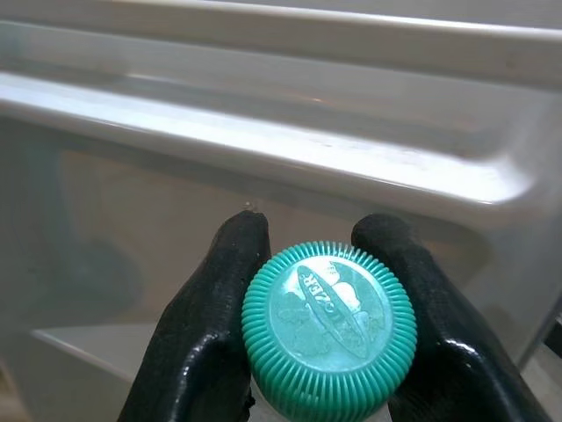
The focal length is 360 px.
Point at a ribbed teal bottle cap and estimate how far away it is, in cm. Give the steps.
Position in the image: (328, 323)
Opposite edges: (243, 331), (415, 331)
Span in the image = 415 - 243 = 172 px
True span ≈ 3.0 cm
Distance from the camera = focal length * true span / span in the image = 360 * 3.0 / 172 = 6.3 cm
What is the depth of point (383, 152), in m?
0.134
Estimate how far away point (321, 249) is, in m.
0.072
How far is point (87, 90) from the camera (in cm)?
18.1
